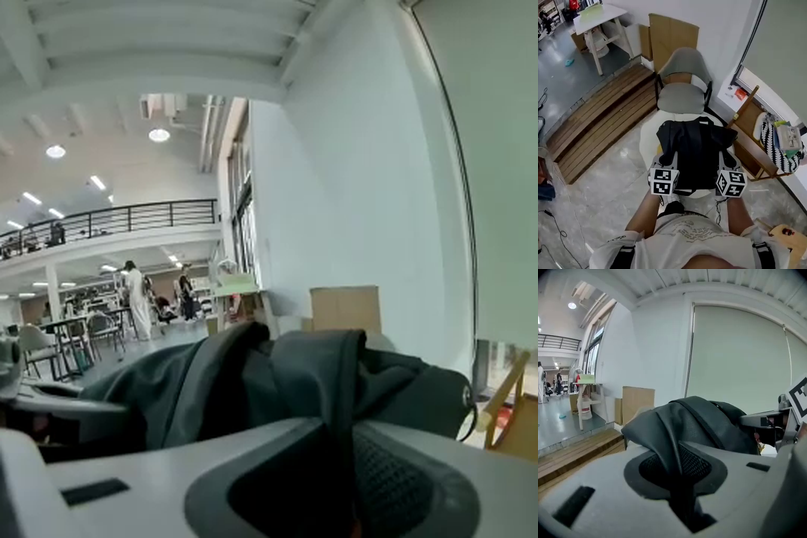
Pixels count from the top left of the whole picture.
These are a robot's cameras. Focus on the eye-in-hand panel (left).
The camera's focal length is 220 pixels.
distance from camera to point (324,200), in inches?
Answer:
54.0 in
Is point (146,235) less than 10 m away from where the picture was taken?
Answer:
Yes
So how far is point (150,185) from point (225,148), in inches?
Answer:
85.4 in
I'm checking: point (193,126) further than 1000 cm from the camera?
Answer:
No
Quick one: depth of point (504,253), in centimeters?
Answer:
52.6 cm
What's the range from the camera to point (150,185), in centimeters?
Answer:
600.4 cm
